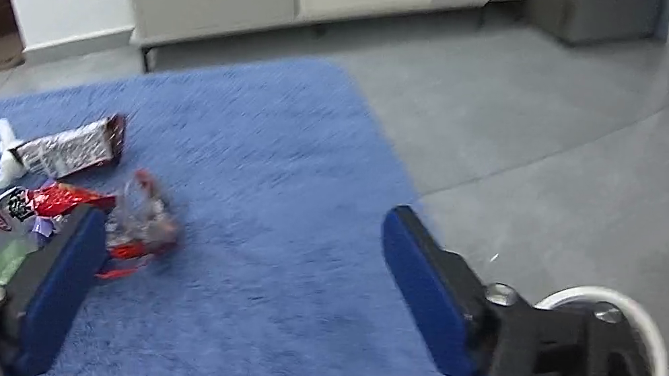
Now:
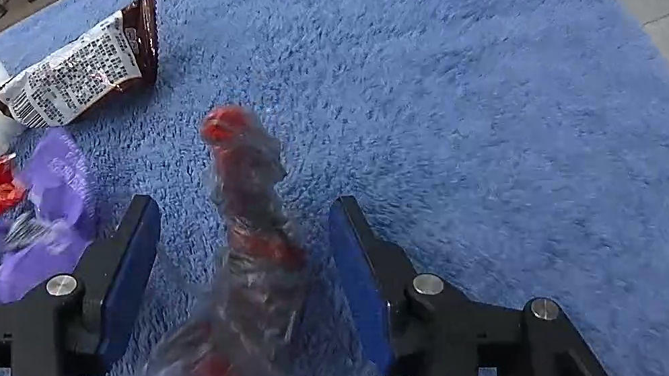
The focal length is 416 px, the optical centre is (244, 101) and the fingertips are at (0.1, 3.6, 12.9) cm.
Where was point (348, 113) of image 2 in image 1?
[219, 195]
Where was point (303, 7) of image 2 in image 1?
[208, 137]
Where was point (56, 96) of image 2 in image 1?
[59, 159]
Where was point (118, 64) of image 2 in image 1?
[101, 150]
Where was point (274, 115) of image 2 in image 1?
[182, 191]
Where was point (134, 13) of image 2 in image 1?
[112, 122]
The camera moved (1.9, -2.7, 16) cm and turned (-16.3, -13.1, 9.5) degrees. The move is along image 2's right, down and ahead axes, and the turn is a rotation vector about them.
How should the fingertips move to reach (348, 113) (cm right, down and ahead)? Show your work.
In image 1: (219, 195)
Lens distortion: too large to triangulate
Estimated depth ≈ 15.4 cm
Right of the camera = (x − centre x) × depth / focal length = (348 − 244) × 15.4 / 416 = 3.9 cm
Down from the camera = (y − centre y) × depth / focal length = (113 − 101) × 15.4 / 416 = 0.4 cm
From the fingertips = (right, down, depth) − fingertips = (3.9, 0.4, 15.4) − (0.1, 3.6, 12.9) = (3.8, -3.2, 2.5) cm
Would the fingertips close on that exact spot? no
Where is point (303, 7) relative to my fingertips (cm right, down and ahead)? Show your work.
In image 1: (208, 137)
Lens distortion: small
Corrected for the turn = (208, 137) rotated by (16.3, 13.1, -9.5) degrees = (301, 15)
Parallax in y = 15 − 7 = 8 px, too small to triangulate
Estimated depth ≈ 20.8 cm
Right of the camera ≈ 3.0 cm
Down from the camera ≈ -4.9 cm
From the fingertips = (right, down, depth) − fingertips = (3.0, -4.9, 20.8) − (0.1, 3.6, 12.9) = (2.9, -8.5, 7.9) cm
Would the fingertips close on that exact spot? no
